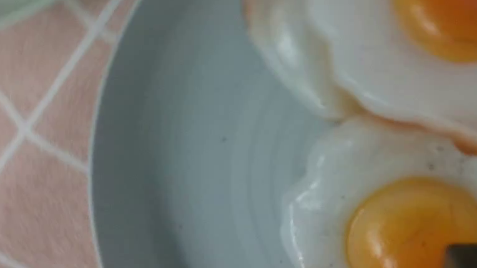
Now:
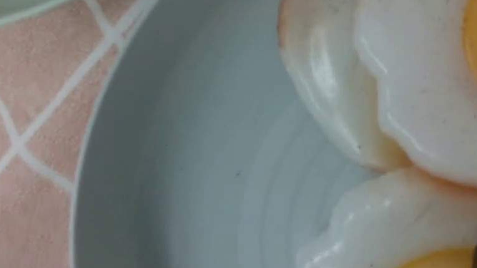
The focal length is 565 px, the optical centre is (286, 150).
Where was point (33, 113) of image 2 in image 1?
[34, 101]
